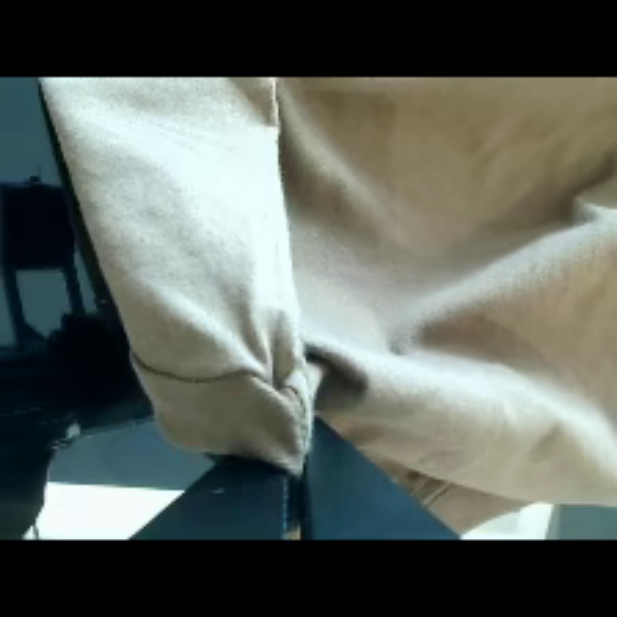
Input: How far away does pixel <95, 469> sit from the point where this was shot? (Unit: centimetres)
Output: In camera coordinates, pixel <95, 469> has a depth of 21.2 centimetres.
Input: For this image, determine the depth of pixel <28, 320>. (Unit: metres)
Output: Along the camera's viewing axis, pixel <28, 320> is 0.200 metres out.
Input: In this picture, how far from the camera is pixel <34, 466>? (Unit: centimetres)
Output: Looking through the camera, pixel <34, 466> is about 20.5 centimetres away.
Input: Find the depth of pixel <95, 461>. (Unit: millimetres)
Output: The distance from the camera to pixel <95, 461> is 211 millimetres.
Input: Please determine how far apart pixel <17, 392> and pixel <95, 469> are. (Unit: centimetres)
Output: Pixel <95, 469> lies at a distance from pixel <17, 392> of about 3.5 centimetres.
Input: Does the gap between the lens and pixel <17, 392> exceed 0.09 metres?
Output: Yes.
